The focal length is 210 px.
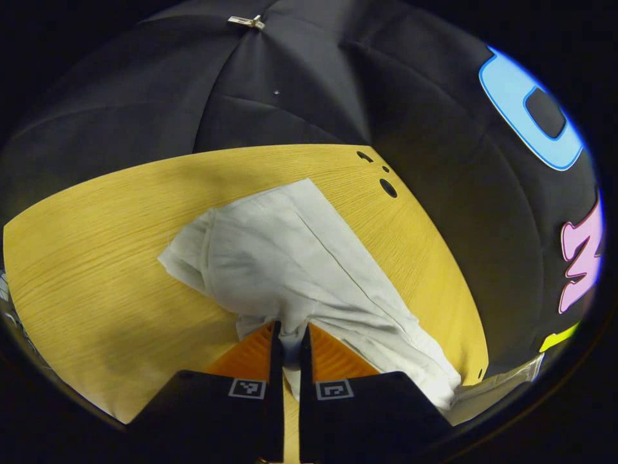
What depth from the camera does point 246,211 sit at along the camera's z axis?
0.203m

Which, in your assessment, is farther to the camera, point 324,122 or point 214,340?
point 324,122

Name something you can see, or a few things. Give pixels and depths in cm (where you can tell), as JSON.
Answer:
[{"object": "white trousers", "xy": [293, 258], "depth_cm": 19.8}, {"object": "wooden table", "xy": [94, 283]}]

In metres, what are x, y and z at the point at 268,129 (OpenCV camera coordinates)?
(-0.105, -0.323, 0.497)

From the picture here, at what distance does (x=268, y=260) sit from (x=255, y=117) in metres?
0.483

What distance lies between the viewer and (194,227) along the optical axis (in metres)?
0.169

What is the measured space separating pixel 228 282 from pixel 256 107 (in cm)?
51.2

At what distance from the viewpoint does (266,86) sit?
15.40 inches

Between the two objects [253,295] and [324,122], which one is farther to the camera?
[324,122]

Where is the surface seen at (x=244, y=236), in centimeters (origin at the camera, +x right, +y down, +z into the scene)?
(-6.0, 0.5, 18.4)

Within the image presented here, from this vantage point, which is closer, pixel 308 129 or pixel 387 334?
pixel 387 334

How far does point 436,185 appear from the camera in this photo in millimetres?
424

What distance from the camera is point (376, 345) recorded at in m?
0.173

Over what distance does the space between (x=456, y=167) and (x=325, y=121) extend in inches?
13.87

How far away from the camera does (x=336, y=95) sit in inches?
15.88

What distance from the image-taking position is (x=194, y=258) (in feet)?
0.516

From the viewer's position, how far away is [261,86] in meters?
0.387

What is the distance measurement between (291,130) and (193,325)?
1.830 ft
